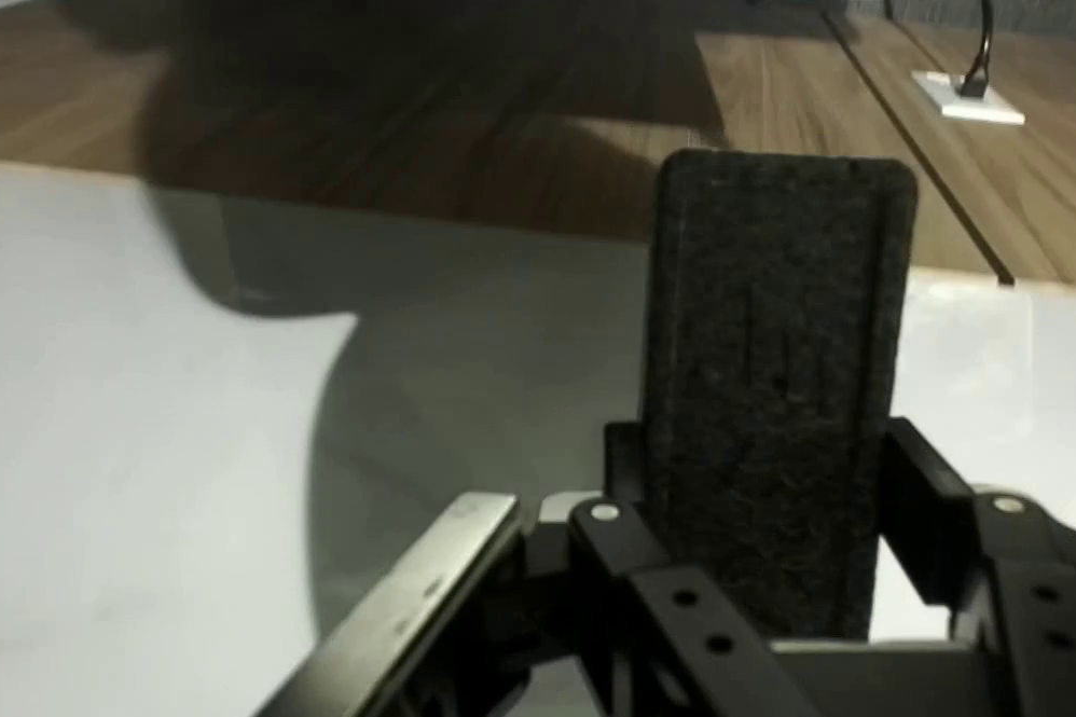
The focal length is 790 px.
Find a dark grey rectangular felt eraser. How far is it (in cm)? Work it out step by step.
Location: (775, 323)
Endpoints: (642, 377), (890, 405)
Apparent span = sqrt((890 - 642)^2 + (405 - 377)^2) = 250 px
True span ≈ 4.9 cm
Depth = focal length * true span / apparent span = 790 * 4.9 / 250 = 15.5 cm
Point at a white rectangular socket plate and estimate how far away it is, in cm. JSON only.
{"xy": [996, 110], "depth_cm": 81.0}
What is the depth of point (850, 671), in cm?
9.3
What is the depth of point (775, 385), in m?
0.156
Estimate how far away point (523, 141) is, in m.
0.630
